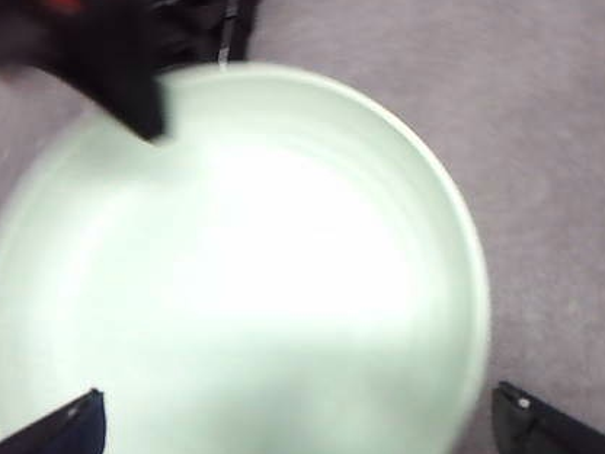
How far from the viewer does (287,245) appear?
267 millimetres

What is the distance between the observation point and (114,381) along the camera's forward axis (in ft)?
0.848

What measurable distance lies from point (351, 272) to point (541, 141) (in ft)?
0.512

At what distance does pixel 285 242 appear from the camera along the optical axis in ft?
0.875

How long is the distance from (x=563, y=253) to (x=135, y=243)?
20.5 centimetres

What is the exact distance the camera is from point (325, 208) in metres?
0.264

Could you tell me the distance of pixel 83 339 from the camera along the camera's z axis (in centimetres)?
26.4

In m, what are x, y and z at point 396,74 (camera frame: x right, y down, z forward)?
(0.059, -0.095, 0.422)

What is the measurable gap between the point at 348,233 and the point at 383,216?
0.016 metres

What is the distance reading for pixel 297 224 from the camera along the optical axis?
0.873 feet

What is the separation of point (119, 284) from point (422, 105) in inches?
8.68

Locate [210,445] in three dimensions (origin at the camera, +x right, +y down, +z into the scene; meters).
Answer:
(-0.035, 0.083, 0.245)

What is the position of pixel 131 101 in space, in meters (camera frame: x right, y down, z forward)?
(-0.063, -0.046, 0.247)

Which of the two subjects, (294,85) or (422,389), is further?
(294,85)

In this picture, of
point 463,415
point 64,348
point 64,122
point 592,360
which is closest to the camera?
point 463,415

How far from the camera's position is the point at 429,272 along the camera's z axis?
0.243 meters

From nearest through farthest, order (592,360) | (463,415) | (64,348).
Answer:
(463,415) < (64,348) < (592,360)

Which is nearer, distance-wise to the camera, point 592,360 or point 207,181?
point 207,181

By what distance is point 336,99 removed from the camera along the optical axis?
252 mm

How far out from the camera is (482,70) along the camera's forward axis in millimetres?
389

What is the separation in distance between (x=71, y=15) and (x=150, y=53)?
0.029 meters

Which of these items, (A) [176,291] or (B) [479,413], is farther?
(B) [479,413]

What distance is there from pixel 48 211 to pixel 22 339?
0.052m
